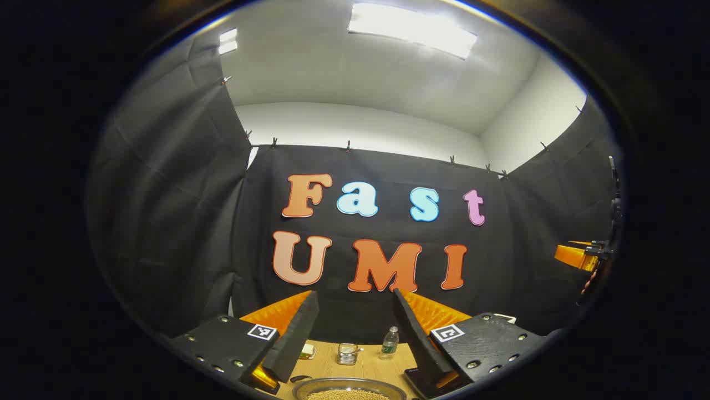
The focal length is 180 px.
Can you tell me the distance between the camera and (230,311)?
0.558 metres

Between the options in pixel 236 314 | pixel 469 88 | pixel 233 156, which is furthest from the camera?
pixel 469 88

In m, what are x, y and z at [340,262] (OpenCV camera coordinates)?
(-0.066, 0.326, 0.783)

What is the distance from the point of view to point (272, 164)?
40.23 inches

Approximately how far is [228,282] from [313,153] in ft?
3.298

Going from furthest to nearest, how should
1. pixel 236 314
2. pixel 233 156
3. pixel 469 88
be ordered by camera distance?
pixel 469 88, pixel 233 156, pixel 236 314

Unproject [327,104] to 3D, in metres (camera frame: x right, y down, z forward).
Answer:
(-0.348, -1.411, 1.910)

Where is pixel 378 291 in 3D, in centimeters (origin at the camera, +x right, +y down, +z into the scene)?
(11.0, 48.5, 73.3)

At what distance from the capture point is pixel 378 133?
5.783 feet

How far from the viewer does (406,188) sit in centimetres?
102.7

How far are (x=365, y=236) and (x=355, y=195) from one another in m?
0.266

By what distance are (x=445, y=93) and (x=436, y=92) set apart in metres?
0.116

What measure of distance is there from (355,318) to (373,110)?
2309 mm

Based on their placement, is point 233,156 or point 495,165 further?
point 495,165

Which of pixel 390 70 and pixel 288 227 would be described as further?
pixel 390 70

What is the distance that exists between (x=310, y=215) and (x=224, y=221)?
0.456 metres

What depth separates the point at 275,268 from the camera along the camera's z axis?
735mm

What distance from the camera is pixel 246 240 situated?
2.448 ft

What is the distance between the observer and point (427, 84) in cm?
144.9

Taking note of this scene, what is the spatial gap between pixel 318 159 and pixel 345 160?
0.172m

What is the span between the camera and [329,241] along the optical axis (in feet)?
2.686

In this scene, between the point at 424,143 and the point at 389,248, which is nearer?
the point at 389,248

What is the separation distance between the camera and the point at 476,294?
70.6 centimetres
